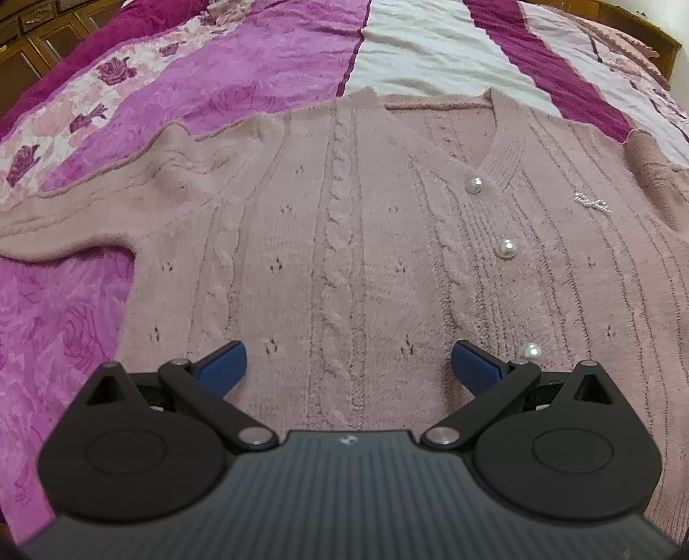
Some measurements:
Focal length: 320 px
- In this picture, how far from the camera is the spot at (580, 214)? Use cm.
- Maybe 19.7cm.
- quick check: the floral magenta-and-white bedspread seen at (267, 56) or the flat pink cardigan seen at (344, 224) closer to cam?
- The closer one is the flat pink cardigan.
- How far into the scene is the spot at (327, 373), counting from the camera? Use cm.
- It's roughly 15.1cm from the lens.
